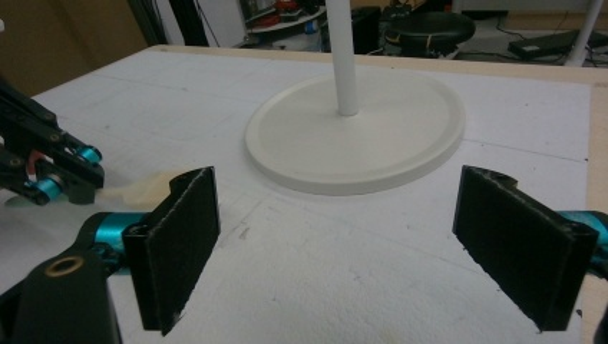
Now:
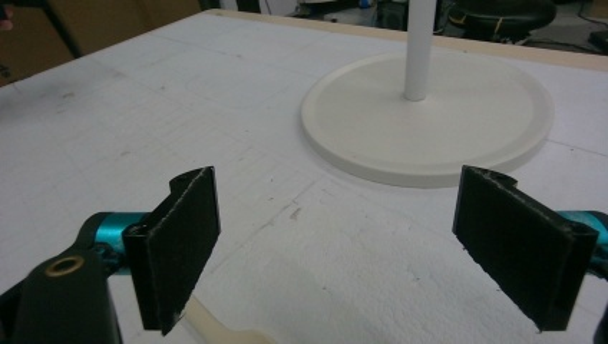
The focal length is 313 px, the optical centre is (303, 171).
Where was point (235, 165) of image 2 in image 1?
hidden
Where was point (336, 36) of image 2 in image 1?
[277, 63]
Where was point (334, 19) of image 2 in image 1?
[283, 46]
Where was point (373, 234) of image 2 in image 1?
[317, 242]
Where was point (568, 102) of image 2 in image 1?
[478, 105]
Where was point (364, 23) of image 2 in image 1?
[310, 48]
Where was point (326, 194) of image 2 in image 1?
[272, 211]
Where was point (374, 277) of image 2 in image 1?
[320, 282]
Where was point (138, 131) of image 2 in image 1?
hidden
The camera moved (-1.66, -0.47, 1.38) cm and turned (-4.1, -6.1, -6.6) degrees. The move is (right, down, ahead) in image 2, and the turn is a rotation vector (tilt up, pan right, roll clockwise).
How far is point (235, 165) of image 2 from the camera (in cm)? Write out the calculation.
In image 1: hidden, so can't triangulate
Depth: about 26.3 cm
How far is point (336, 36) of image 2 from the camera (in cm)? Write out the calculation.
In image 1: (277, 63)
Lens distortion: small
Corrected for the turn = (277, 63) rotated by (4.1, 6.1, 6.6) degrees = (324, 37)
Shift in x = 324 - 336 = -12 px
Pixels from centre = 324 - 303 = 21 px
Depth = (focal length * move right - pixels from centre * move ahead) / shift = (313 * (-1.66) - 21 * 1.38) / (-12) = (-519.58 - 28.98) / (-12) = -548.56 / (-12) = 45.7 cm
